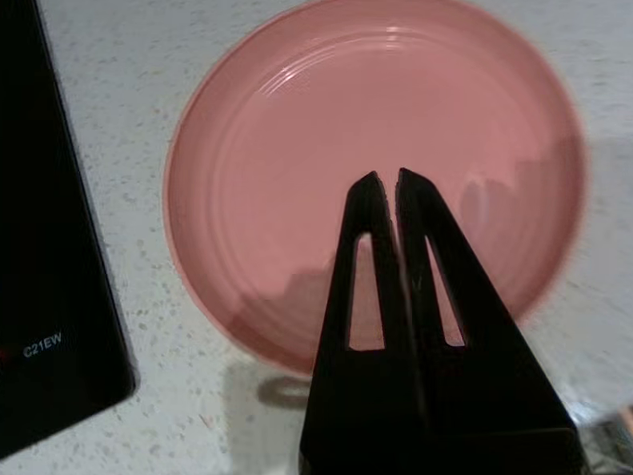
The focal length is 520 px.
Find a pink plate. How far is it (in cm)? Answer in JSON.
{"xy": [383, 82], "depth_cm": 27.6}
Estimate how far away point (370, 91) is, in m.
0.28
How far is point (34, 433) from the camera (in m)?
0.25
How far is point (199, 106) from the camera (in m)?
0.26
